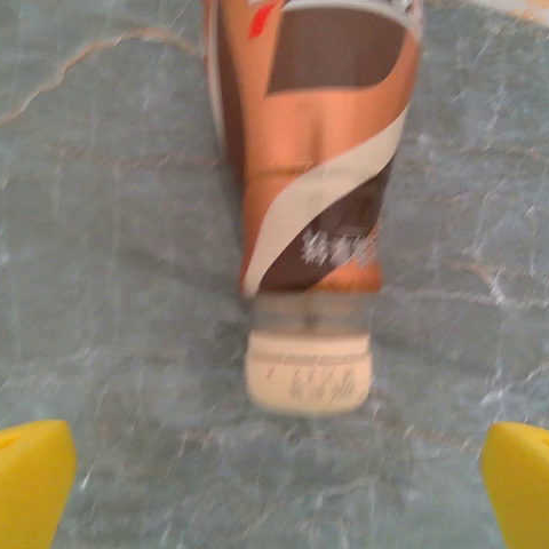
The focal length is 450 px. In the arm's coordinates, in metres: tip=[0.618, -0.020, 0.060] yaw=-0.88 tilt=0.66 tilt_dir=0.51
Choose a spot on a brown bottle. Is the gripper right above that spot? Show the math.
Brown bottle: at (311, 172)
Where the gripper would land: (261, 419)
Error right in the image ≈ 0.008 m
Error up in the image ≈ 0.058 m
Image right, in the arm's axes = (cos(yaw), sin(yaw)) = (cos(-0.88), sin(-0.88)) = (0.637, -0.771)
Image up, in the arm's axes = (-sin(yaw), cos(yaw)) = (0.771, 0.637)
Move = error right · image right + error up · image up = 0.008 · (0.637, -0.771) + 0.058 · (0.771, 0.637) = (0.050, 0.031) m
Goal = tip + move = (0.618, -0.020) + (0.050, 0.031) = (0.668, 0.011) m
Length of the move = √(0.050² + 0.031²) = 0.059 m
Lined up (within 0.02 m)? 0.059 ≥ 0.02, so no
